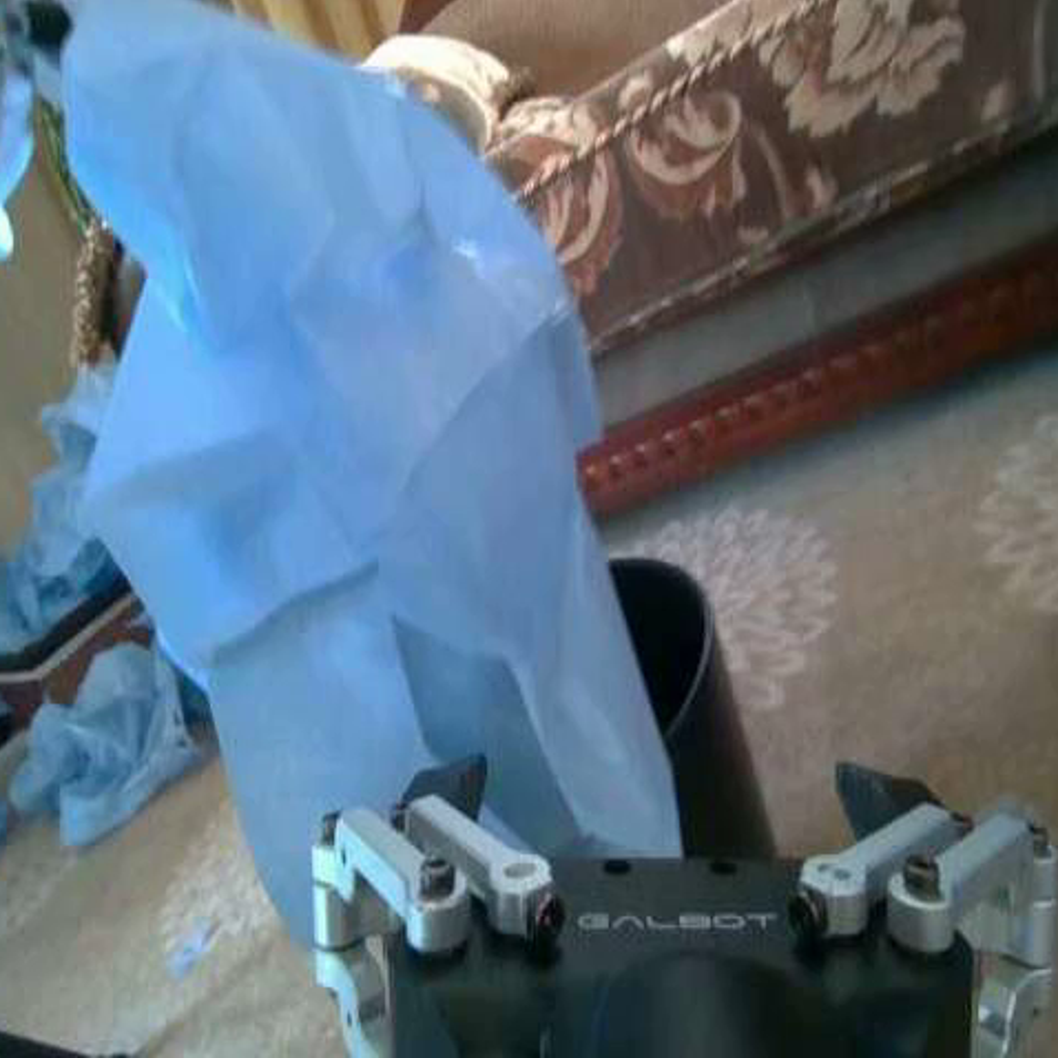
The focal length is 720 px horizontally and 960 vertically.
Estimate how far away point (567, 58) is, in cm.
156.0
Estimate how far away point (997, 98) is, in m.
0.732
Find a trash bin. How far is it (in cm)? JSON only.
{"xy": [665, 605], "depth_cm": 45.0}
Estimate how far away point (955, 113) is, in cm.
74.1
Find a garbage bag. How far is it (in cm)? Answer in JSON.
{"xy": [105, 753], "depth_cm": 114.5}
